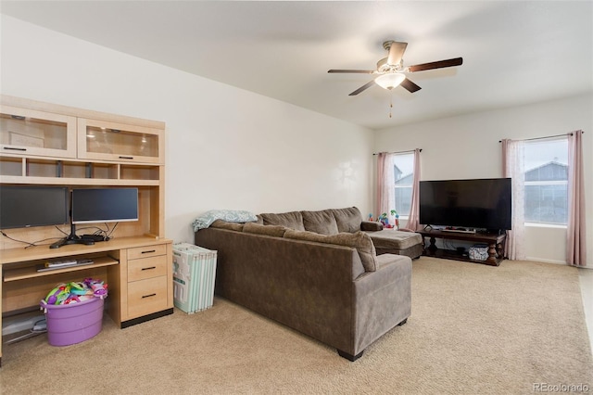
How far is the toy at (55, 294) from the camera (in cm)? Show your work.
Edges: (65, 283), (47, 304)
Actual size ≈ 21.7 cm
Size in the image = sqrt((65 - 47)^2 + (304 - 283)^2) = 28 px
Focal length ≈ 290 px
Depth = focal length * actual size / size in the image = 290 * 21.7 / 28 = 224.8 cm
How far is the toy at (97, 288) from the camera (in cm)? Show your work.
Edges: (84, 283), (106, 283)
Actual size ≈ 19.6 cm
Size in the image = 106 - 84 = 22 px
Depth = focal length * actual size / size in the image = 290 * 19.6 / 22 = 258.4 cm
